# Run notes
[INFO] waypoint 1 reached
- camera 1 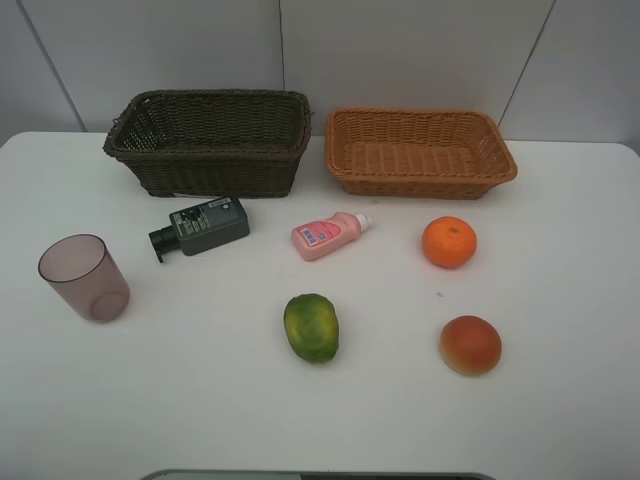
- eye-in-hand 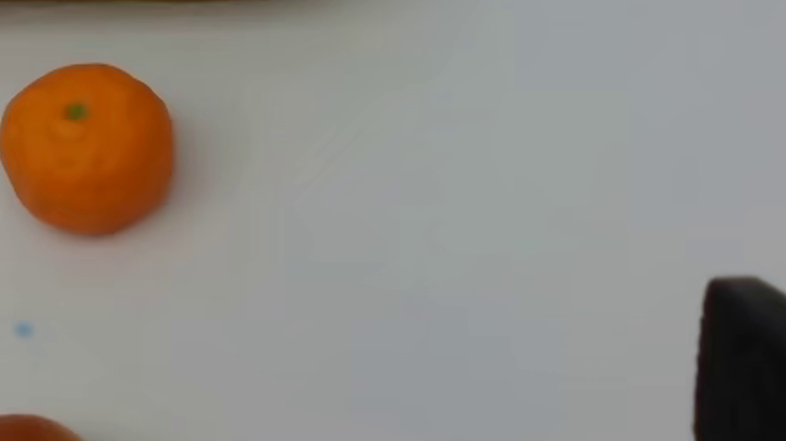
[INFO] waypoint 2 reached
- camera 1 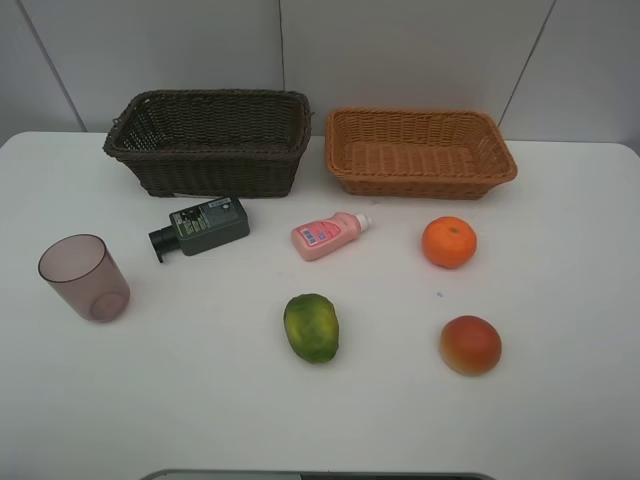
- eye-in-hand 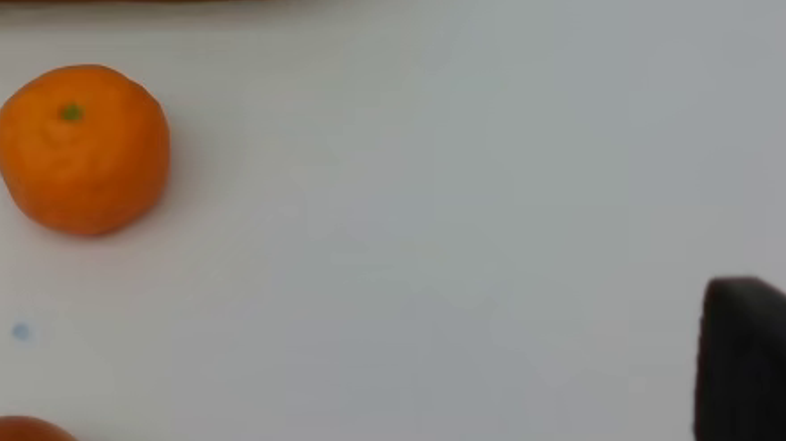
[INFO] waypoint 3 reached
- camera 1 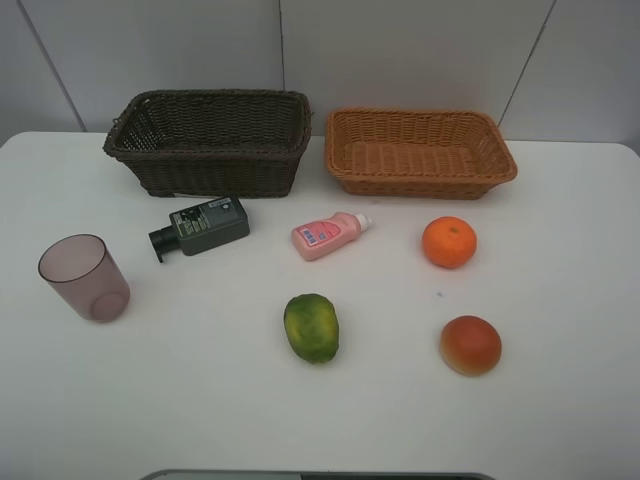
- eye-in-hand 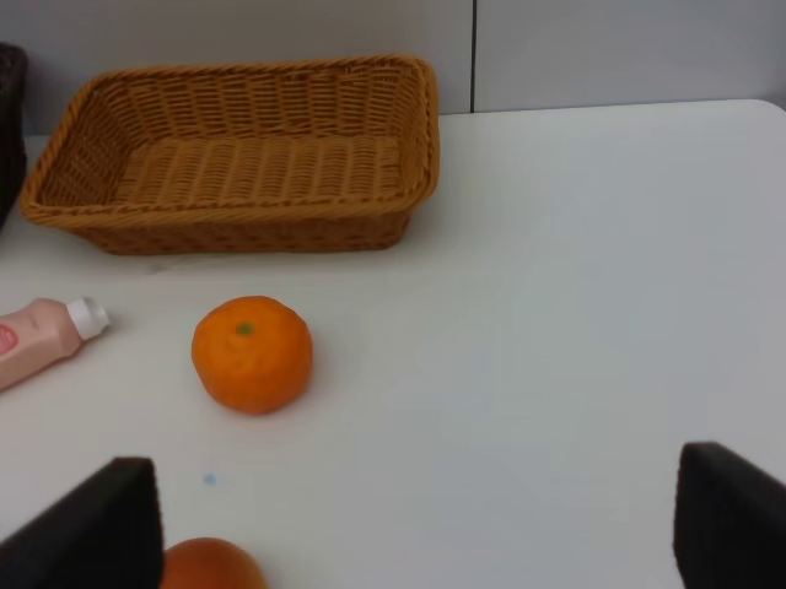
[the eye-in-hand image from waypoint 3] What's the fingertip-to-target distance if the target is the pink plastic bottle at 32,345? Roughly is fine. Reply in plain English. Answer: Measured from the fingertips, the pink plastic bottle at 32,345 is 42 centimetres away.
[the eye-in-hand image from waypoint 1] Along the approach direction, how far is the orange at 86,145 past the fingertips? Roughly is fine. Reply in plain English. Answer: Ignoring sideways offset, the orange at 86,145 is ahead of the fingertips along the gripper's pointing direction by 28 centimetres.
